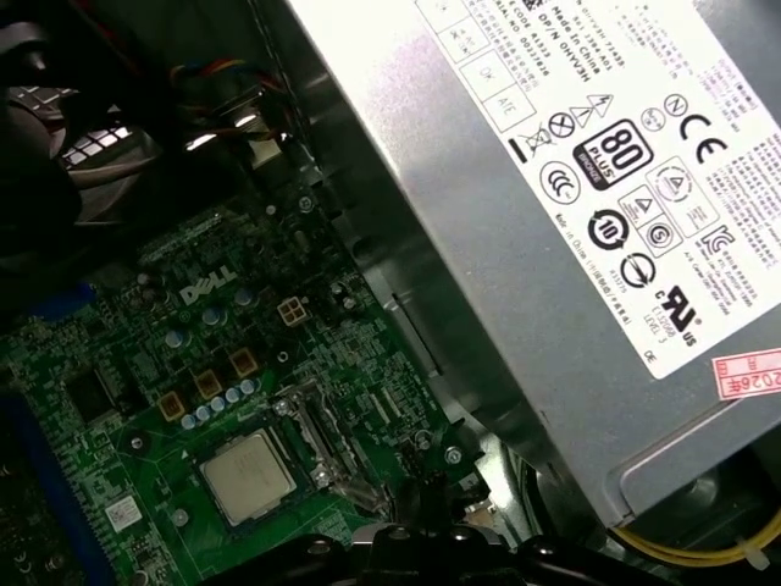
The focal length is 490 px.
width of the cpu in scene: 35 millimetres.
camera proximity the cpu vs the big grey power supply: The big grey power supply.
